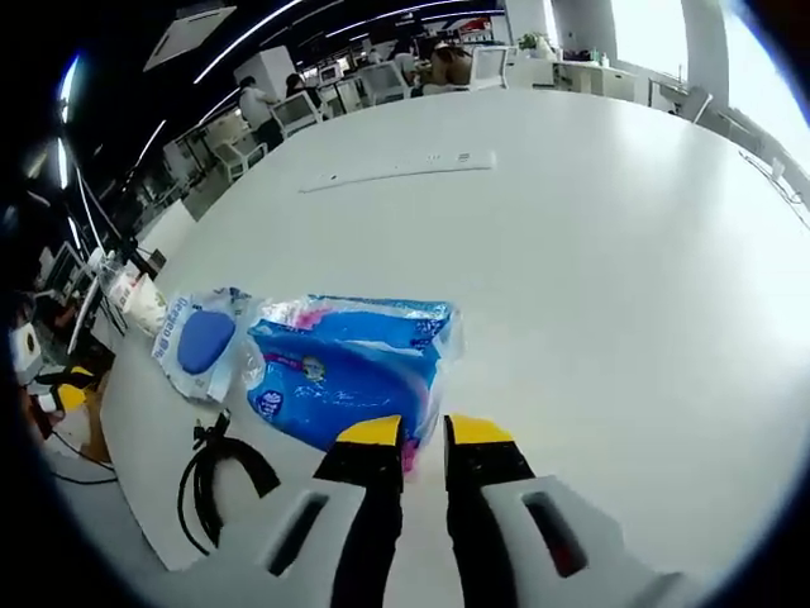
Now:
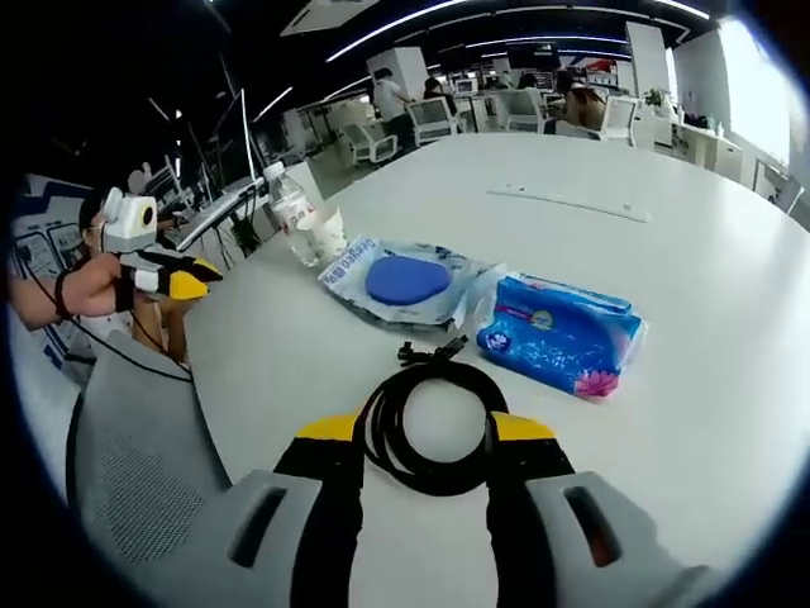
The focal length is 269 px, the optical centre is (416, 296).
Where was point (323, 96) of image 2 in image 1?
[198, 120]
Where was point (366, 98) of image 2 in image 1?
[238, 110]
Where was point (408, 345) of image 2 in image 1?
[199, 422]
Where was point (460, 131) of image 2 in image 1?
[326, 120]
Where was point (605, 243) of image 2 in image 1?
[420, 217]
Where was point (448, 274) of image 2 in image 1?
[232, 323]
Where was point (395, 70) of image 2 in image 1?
[260, 75]
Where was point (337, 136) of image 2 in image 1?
[216, 157]
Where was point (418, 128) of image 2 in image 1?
[284, 129]
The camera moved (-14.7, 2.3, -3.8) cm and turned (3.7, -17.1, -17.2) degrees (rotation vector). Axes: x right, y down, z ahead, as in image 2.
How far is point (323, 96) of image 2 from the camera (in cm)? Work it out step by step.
Same point in image 1: (198, 120)
Lens distortion: too large to triangulate
Depth by eye ~ 383.1 cm
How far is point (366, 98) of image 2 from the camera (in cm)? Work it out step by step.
Same point in image 1: (238, 110)
Lens distortion: too large to triangulate
Depth by eye ~ 399.2 cm
